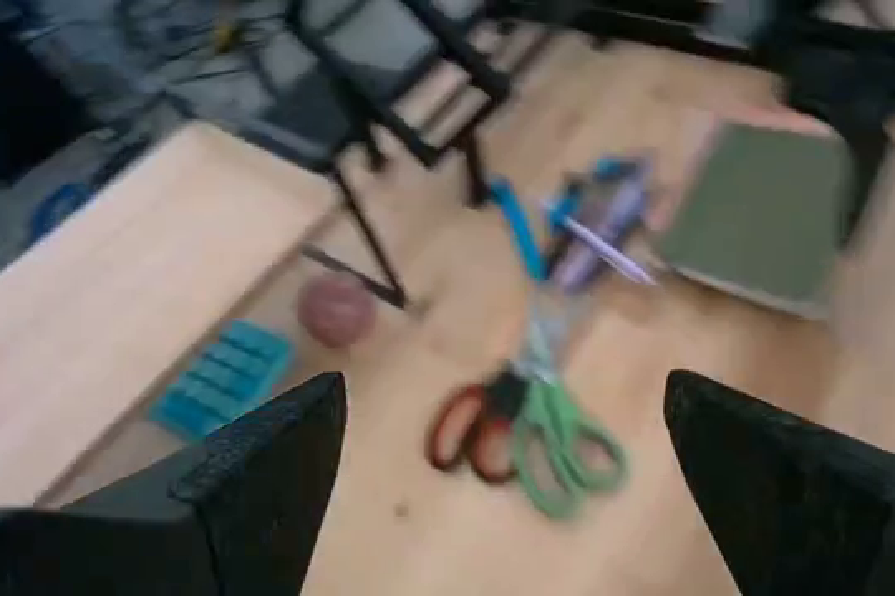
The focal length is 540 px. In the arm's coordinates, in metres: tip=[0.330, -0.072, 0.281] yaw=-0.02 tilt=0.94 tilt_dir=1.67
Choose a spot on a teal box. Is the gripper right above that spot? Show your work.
Teal box: pixel (226, 373)
Going straight down, the gripper lands at: (551, 573)
Gap right in the picture ≈ -0.261 m
Gap up in the picture ≈ 0.155 m
Picture right, in the arm's axes = (cos(yaw), sin(yaw)) = (cos(-0.02), sin(-0.02)) = (1.000, -0.020)
Picture up, in the arm's axes = (-sin(yaw), cos(yaw)) = (0.020, 1.000)
Move = gap right * picture right + gap up * picture up = -0.261 * (1.000, -0.020) + 0.155 * (0.020, 1.000) = (-0.258, 0.160) m
Goal = tip + move = (0.330, -0.072) + (-0.258, 0.160) = (0.072, 0.088) m
Length of the move = sqrt((-0.258)^2 + 0.160^2) = 0.304 m
Lined up (within 0.02 m)? 0.304 >= 0.02, so no
